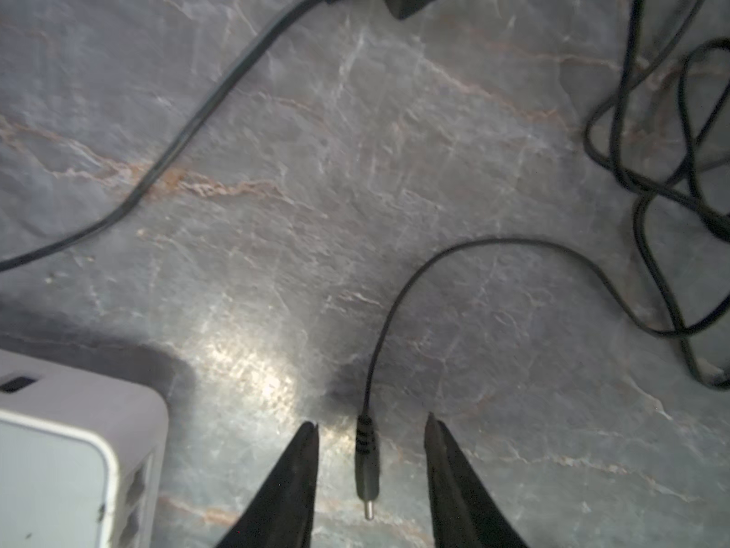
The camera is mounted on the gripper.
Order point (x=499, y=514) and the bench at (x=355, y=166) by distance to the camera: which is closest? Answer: point (x=499, y=514)
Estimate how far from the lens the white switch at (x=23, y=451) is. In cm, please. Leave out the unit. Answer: 8.8
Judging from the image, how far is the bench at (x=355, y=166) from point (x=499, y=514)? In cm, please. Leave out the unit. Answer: 8.6
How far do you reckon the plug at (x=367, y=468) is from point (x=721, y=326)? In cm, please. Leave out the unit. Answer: 12.5
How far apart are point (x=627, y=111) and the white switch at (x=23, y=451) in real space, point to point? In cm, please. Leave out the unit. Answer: 19.3
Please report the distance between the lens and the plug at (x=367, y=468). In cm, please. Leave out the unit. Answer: 10.8
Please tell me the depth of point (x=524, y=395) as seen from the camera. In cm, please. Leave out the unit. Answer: 10.4
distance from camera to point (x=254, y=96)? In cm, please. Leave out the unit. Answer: 8.9
